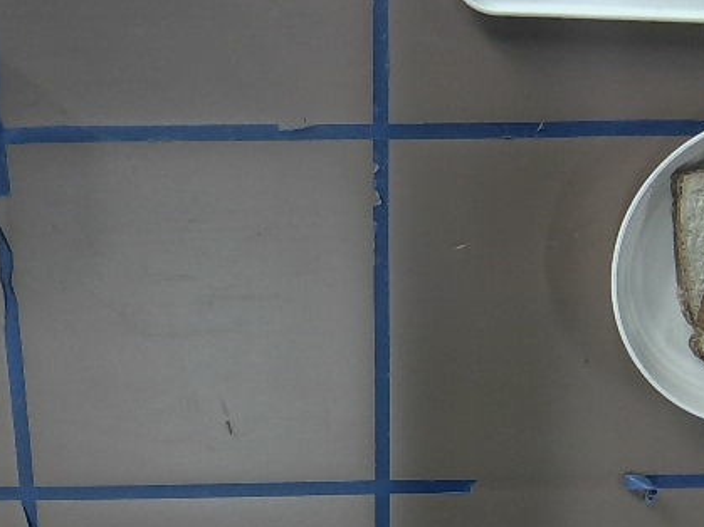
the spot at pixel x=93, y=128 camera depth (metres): 0.497
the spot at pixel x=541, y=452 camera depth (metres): 0.520
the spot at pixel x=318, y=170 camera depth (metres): 0.498
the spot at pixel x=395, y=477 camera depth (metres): 0.525
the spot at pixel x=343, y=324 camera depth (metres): 0.511
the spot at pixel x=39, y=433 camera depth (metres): 0.526
